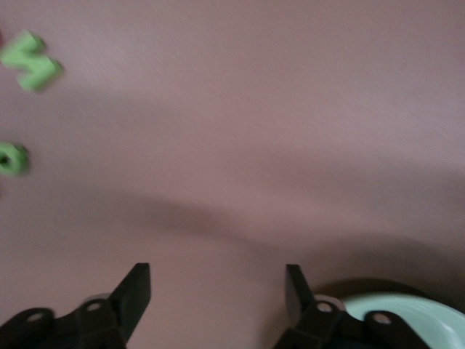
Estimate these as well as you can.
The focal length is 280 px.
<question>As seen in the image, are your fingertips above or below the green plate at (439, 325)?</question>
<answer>above</answer>
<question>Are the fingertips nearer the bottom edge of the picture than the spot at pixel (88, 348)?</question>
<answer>no</answer>
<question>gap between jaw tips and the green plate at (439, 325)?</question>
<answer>approx. 214 millimeters</answer>
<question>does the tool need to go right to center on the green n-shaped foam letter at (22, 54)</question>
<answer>no</answer>
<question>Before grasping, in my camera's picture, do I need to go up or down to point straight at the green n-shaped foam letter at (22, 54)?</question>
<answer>up</answer>
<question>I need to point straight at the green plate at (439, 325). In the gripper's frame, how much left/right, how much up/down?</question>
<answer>right by 188 millimeters; down by 72 millimeters</answer>
